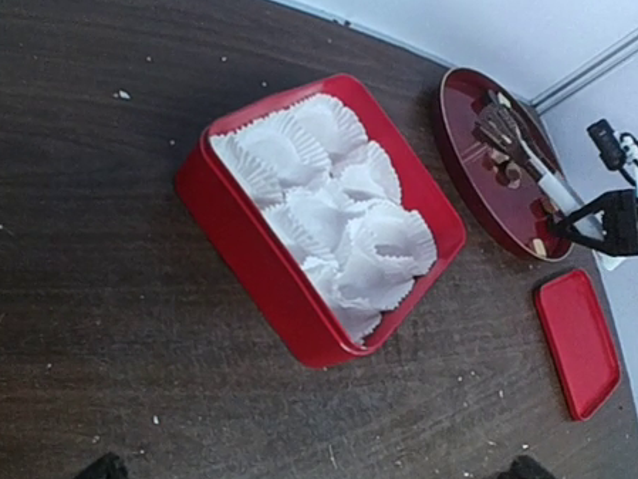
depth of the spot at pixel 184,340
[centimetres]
Roughly 29.4 cm.
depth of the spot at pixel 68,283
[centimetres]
Roughly 26.4 cm.
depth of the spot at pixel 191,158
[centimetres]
Roughly 31.0 cm.
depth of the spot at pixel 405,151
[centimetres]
Roughly 41.5 cm.
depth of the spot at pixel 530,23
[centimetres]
Roughly 65.0 cm.
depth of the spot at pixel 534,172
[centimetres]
Roughly 49.8 cm.
